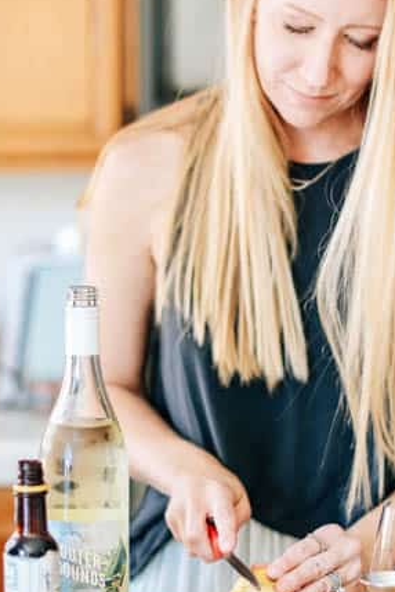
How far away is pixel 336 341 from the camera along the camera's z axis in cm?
163

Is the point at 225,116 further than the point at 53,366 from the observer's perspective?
No

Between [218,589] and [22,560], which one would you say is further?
[218,589]

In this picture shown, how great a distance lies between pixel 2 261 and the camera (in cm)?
331

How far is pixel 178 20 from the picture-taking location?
2882mm

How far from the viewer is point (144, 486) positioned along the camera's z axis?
1.87m

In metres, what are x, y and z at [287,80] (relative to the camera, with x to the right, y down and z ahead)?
(0.10, -0.23, 1.52)

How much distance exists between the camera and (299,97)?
5.00ft

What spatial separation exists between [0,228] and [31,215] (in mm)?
76

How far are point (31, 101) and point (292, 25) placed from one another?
5.12ft

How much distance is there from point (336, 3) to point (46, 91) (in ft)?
5.20

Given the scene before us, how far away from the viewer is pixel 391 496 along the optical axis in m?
1.61

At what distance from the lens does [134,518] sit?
171cm

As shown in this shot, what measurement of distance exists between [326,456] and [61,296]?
5.08 feet

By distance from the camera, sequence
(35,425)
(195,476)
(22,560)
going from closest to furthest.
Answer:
(22,560), (195,476), (35,425)

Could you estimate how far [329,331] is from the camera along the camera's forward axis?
1.62 meters

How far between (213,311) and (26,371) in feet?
5.15

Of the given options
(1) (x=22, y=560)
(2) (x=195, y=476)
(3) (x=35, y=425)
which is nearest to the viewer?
(1) (x=22, y=560)

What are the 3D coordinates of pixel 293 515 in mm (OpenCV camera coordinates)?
(112, 256, 1649)

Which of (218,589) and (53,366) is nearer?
(218,589)

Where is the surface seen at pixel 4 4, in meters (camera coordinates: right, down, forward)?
(-0.40, -0.60, 2.95)

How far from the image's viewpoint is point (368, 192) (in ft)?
5.06

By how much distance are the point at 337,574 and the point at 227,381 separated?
1.20 feet
